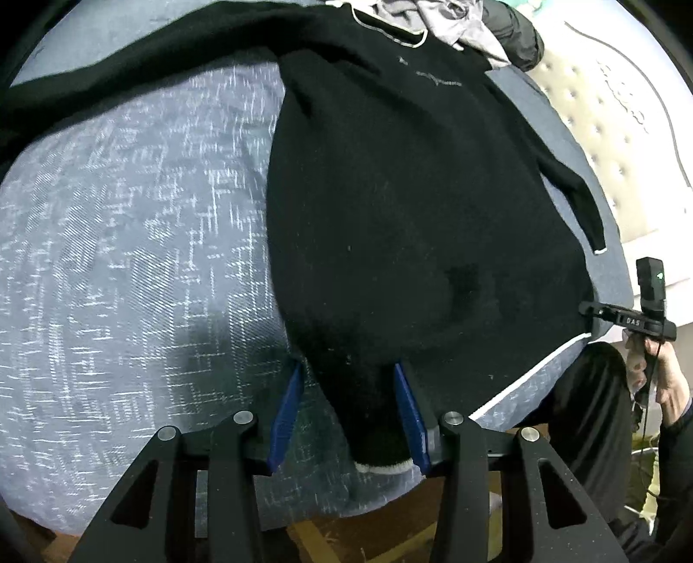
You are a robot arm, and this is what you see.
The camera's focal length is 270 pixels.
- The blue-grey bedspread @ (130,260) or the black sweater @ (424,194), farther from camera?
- The black sweater
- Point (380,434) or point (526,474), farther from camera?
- Point (380,434)
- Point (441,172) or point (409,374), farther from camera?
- Point (441,172)
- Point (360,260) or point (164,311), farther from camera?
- Point (360,260)
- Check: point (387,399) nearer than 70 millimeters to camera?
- No
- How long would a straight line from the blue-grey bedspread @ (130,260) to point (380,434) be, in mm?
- 157 millimeters
